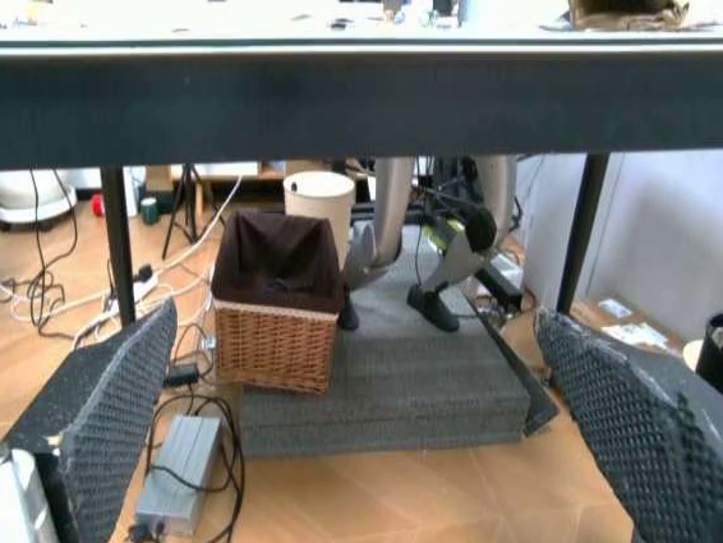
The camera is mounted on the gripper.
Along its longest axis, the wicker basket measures 29.0cm.
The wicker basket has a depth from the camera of 99.6cm.
